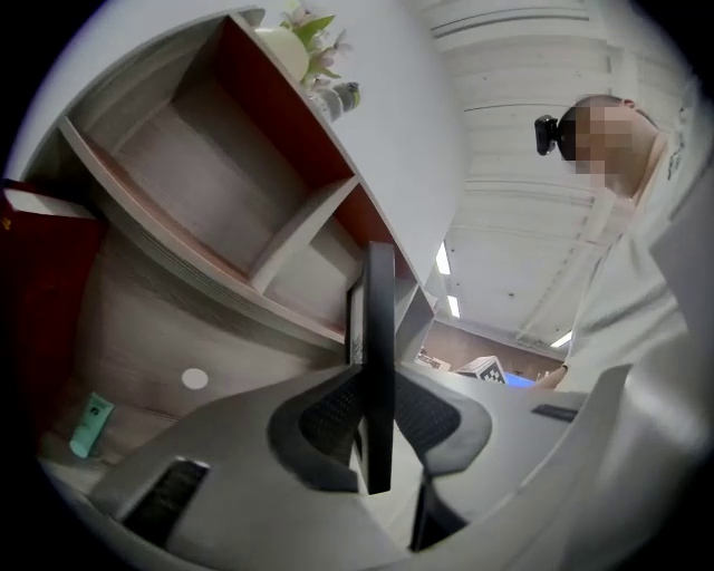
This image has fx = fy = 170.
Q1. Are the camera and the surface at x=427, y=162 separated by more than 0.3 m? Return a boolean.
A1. true

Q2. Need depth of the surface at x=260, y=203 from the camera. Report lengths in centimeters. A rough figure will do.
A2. approximately 23 cm

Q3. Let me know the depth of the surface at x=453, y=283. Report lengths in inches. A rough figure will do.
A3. approximately 132 in

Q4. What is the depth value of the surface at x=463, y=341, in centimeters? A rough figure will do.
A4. approximately 448 cm

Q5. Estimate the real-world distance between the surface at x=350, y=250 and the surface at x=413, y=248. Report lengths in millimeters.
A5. approximately 365 mm

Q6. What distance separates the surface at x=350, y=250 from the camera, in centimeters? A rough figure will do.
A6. approximately 42 cm

